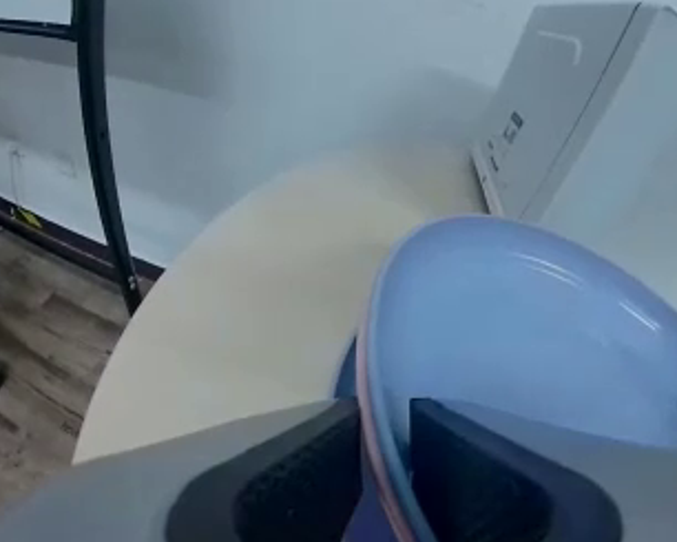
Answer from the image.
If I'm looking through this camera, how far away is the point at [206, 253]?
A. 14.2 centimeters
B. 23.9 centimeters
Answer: B. 23.9 centimeters
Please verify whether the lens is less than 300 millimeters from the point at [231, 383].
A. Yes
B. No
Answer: A. Yes
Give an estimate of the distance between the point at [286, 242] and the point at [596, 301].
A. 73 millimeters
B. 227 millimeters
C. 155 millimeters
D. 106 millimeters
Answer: B. 227 millimeters
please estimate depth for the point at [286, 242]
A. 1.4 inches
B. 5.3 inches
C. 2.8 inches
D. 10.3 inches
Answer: D. 10.3 inches
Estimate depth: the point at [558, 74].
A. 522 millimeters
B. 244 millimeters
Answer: B. 244 millimeters
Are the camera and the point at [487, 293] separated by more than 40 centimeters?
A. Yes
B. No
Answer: B. No
